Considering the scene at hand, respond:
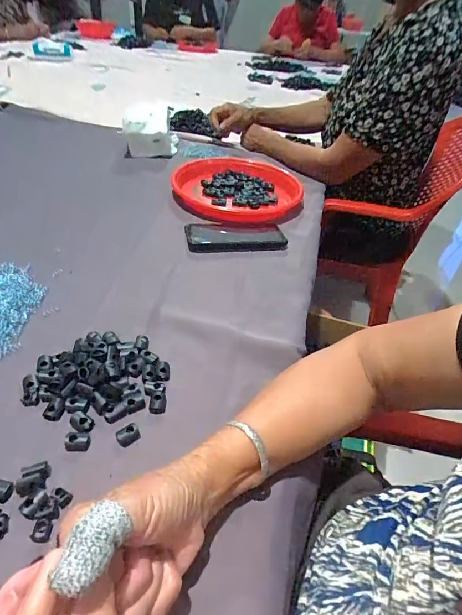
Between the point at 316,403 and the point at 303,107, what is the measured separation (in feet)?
2.86

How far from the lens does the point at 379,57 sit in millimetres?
731

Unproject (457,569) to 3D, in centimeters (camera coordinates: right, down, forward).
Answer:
(12.8, 14.8, 21.3)

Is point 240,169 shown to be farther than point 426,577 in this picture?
Yes

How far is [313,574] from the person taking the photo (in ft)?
0.99

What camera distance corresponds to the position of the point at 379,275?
1032 mm

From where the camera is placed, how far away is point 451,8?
65.1 centimetres

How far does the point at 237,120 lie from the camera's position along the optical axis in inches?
38.47

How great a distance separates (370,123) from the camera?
2.402ft

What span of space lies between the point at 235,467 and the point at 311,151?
758 mm

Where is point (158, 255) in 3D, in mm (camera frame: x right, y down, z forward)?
(-230, -164, 1193)

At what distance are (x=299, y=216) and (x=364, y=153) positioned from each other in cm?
20.1

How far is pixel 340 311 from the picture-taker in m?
1.42

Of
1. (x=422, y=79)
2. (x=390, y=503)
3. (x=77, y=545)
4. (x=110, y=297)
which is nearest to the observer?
(x=77, y=545)

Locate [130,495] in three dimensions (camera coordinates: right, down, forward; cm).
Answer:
(-5.9, 11.1, 22.2)

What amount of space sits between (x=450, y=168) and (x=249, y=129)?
1.820 ft

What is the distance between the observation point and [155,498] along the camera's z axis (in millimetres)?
228

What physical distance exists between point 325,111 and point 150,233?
58.4cm

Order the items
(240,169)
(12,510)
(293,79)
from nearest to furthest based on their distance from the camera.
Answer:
(12,510), (240,169), (293,79)

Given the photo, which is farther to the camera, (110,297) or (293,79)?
(293,79)

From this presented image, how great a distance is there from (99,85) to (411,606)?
4.972 feet

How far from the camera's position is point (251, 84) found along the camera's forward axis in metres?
1.69

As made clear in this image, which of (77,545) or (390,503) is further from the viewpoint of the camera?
(390,503)
